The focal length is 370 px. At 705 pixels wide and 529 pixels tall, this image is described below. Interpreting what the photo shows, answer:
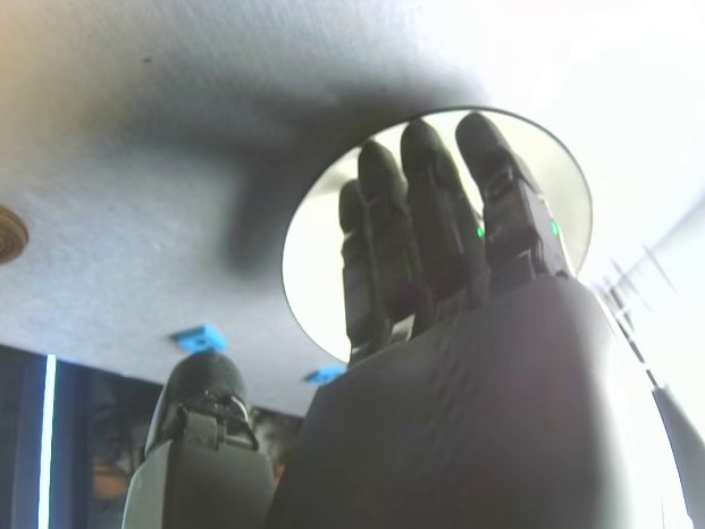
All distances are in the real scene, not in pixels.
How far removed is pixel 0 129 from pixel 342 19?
12.6cm

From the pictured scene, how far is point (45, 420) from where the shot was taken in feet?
1.541

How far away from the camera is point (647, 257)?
1.654 ft

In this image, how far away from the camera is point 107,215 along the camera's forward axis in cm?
18.5

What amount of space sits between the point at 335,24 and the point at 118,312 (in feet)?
0.747

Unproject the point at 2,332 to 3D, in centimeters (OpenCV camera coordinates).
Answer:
(-21.7, 4.2, 24.0)

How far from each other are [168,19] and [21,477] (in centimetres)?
53.0

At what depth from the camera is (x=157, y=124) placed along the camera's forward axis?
5.98 inches

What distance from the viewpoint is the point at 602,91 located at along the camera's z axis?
0.675 feet

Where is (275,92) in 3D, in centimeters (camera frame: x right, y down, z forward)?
(-3.0, -6.8, 15.4)

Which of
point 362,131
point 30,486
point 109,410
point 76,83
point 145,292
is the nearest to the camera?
point 76,83

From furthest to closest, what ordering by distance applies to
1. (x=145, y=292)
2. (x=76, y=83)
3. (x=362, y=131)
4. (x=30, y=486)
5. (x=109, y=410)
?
(x=109, y=410), (x=30, y=486), (x=145, y=292), (x=362, y=131), (x=76, y=83)

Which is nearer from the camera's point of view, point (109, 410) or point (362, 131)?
point (362, 131)

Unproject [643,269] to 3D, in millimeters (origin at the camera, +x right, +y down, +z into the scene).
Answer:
(426, 7, 519)

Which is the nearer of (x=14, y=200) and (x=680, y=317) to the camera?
(x=14, y=200)

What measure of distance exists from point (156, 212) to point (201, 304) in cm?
10.6

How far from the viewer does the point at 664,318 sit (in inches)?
20.13

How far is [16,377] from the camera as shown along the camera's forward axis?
466mm

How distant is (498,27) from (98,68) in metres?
0.151

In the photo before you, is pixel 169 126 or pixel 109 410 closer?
pixel 169 126

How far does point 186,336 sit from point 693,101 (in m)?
0.412

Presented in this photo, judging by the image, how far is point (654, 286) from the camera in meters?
0.511

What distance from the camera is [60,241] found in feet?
0.624
